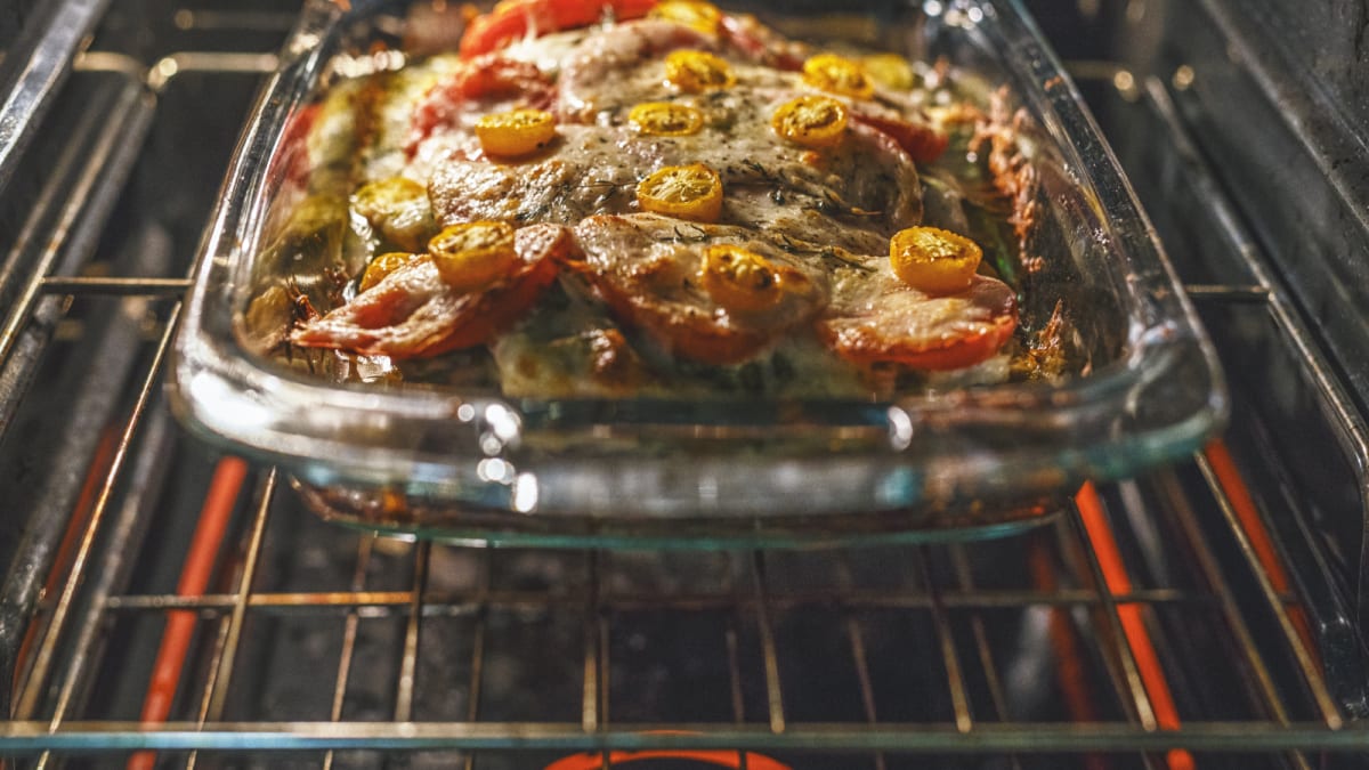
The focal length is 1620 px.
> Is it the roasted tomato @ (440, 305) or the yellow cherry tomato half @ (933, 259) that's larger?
the roasted tomato
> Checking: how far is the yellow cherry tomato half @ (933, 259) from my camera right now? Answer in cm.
39.0cm
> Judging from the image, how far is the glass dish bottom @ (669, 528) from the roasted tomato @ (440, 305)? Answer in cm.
7.4cm
